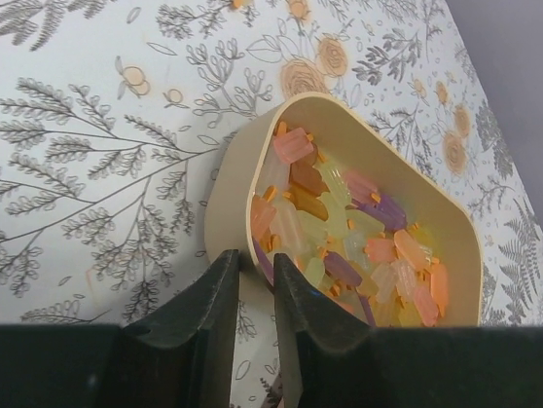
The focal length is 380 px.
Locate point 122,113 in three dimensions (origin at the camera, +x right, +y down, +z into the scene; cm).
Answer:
(-6.5, -3.9, 16.3)

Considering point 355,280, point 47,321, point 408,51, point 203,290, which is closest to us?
point 203,290

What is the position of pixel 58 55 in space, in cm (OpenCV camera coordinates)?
(-8.5, -5.9, 15.1)

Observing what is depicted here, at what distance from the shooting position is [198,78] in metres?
0.190

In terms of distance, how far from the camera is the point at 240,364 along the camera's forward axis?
0.594ft

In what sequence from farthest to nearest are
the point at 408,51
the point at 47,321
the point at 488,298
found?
the point at 488,298 > the point at 408,51 > the point at 47,321

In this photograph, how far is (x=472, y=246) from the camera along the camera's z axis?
0.248 meters

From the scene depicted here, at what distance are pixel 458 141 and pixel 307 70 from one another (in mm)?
191

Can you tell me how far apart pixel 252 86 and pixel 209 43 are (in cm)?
3.1

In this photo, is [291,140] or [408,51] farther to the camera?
[408,51]

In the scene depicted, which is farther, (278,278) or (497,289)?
(497,289)

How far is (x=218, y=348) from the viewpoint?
7.5 cm

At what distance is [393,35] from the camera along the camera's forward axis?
0.311m

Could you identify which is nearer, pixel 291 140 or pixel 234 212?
pixel 234 212

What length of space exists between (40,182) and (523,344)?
0.504 feet

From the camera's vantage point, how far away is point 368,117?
27.4 cm

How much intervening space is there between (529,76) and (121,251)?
0.451 metres

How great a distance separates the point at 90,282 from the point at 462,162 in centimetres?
33.0

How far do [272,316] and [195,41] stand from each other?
0.479 ft

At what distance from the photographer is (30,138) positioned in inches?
5.51

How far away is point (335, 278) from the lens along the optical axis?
0.641 ft

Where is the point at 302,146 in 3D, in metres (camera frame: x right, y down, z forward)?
(0.016, -0.029, 0.198)

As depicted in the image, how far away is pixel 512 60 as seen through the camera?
1.355 feet
